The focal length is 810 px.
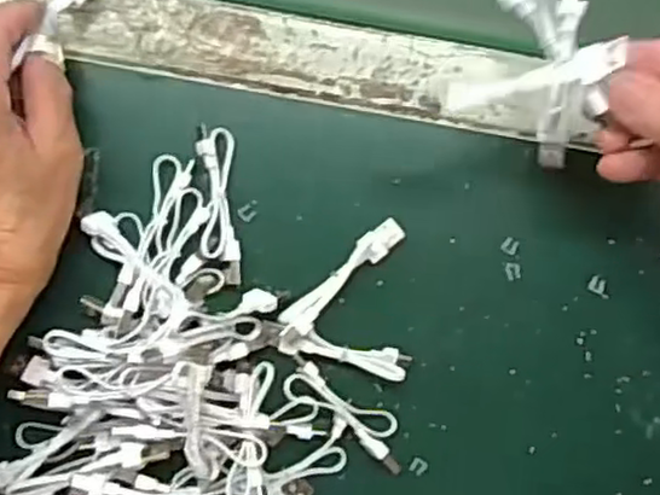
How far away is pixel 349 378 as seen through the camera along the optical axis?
0.415 meters

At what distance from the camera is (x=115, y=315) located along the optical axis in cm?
39.3

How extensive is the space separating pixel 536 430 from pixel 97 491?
8.77 inches

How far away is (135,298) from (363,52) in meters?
0.172

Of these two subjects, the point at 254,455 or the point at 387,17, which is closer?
the point at 254,455

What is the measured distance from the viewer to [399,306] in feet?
1.369

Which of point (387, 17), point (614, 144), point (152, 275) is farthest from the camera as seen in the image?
point (387, 17)

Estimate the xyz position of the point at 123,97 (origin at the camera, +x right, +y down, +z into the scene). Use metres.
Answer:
(-0.107, -0.078, 0.423)

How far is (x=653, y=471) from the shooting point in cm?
41.8

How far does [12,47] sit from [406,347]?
0.237 m

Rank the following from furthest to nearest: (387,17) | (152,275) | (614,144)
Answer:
(387,17) → (152,275) → (614,144)

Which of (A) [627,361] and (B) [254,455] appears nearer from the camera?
(B) [254,455]

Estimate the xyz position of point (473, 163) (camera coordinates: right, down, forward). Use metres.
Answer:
(0.074, -0.043, 0.420)

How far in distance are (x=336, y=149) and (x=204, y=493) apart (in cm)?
18.6

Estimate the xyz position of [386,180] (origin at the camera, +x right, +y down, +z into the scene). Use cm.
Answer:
(2.9, -3.4, 41.9)

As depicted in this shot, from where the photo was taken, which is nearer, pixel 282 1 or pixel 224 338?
pixel 224 338

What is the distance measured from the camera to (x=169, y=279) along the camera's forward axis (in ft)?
1.306

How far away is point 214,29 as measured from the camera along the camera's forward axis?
42.4 cm

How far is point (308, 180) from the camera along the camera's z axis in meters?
0.420

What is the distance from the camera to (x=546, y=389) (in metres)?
0.418

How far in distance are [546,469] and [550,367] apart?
2.10 inches

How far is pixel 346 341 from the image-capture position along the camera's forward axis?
1.349ft

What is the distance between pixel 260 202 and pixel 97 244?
0.275 ft
